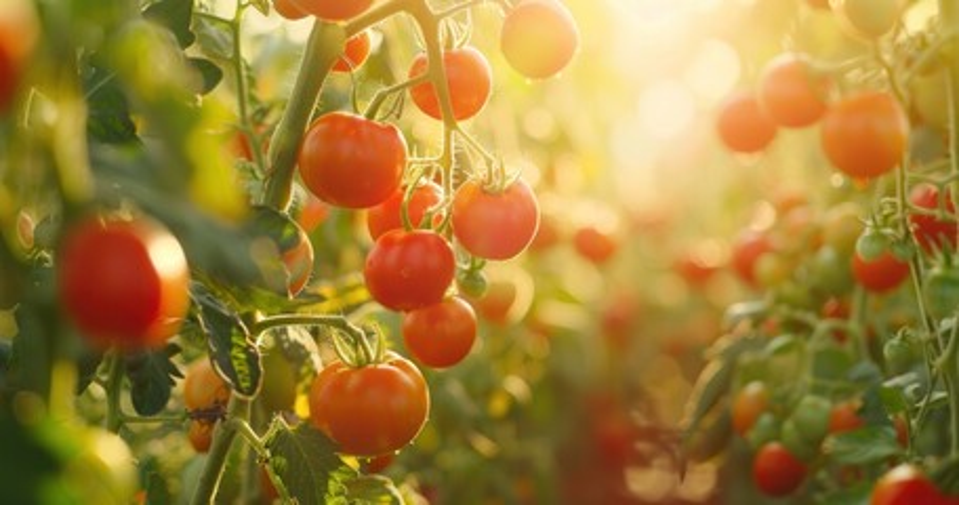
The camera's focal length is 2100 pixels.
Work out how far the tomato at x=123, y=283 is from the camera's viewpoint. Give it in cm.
Maybe 78 cm.
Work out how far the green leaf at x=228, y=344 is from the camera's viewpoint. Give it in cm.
Maybe 104 cm.
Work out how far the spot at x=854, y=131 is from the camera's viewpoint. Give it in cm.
Maybe 125 cm.
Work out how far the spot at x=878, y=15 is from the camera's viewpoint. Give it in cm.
Maybe 118 cm.
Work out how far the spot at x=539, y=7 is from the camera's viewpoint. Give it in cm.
Maybe 116 cm.
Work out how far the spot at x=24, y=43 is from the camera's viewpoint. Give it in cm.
Maybe 76 cm.
